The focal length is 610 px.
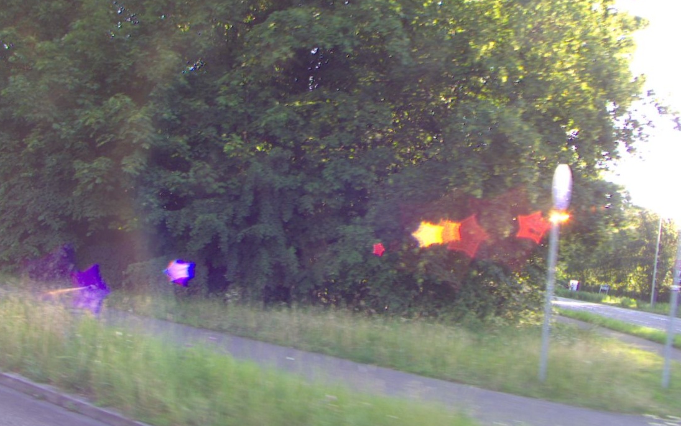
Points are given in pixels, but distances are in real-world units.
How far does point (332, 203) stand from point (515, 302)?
263 inches

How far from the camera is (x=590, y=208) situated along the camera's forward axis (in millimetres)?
15487

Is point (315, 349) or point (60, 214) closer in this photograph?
point (315, 349)

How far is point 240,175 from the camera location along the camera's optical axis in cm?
1559

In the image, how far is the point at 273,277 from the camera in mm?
15452

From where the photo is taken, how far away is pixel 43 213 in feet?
49.8

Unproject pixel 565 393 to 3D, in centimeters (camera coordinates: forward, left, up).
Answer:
(806, -288, -225)

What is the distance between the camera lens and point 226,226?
1436cm

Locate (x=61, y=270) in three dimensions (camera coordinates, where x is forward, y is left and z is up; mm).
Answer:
(15641, 7418, -1468)

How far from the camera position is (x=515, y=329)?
13951 mm

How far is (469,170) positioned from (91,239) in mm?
11710

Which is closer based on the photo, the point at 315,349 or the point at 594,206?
the point at 315,349

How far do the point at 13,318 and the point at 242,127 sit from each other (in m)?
8.80

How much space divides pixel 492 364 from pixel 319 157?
798 cm

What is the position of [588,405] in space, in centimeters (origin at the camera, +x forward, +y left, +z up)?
(776, -305, -229)

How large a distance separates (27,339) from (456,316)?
33.1 ft

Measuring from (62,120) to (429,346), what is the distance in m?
9.97

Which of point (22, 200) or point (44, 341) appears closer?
point (44, 341)

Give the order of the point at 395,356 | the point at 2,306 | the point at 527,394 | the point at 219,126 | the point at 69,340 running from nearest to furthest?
the point at 69,340 < the point at 2,306 < the point at 527,394 < the point at 395,356 < the point at 219,126

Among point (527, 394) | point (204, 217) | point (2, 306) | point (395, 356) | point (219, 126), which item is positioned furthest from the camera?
point (219, 126)

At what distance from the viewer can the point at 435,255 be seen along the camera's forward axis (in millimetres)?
13536

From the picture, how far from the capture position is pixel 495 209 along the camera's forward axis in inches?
547

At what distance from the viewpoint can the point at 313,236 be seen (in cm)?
1497
